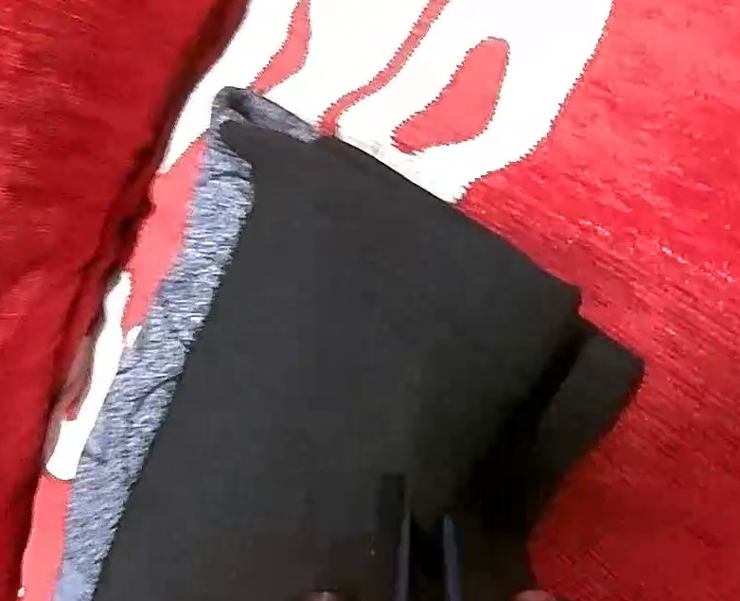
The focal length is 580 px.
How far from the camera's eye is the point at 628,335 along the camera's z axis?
0.116m

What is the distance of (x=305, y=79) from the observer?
7.88 inches

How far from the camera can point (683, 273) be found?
0.110m

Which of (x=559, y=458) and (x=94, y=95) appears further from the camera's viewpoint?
(x=94, y=95)

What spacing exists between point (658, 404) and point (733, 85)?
0.247ft

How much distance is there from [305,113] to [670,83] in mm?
122

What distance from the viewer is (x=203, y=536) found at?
0.548 ft

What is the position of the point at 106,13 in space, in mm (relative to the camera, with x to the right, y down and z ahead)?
(-105, -114, 192)

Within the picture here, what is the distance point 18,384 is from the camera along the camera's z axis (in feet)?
0.878

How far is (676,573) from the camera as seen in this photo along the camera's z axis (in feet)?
0.328

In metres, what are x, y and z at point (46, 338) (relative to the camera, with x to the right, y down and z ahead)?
(-0.170, 0.017, 0.270)

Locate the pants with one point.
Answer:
[361,317]

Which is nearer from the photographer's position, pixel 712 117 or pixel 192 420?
pixel 712 117

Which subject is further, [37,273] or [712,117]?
[37,273]

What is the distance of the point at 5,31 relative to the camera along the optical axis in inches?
6.62

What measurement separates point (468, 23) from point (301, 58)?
72 mm

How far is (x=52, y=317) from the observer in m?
0.265

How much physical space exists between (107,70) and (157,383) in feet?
0.429
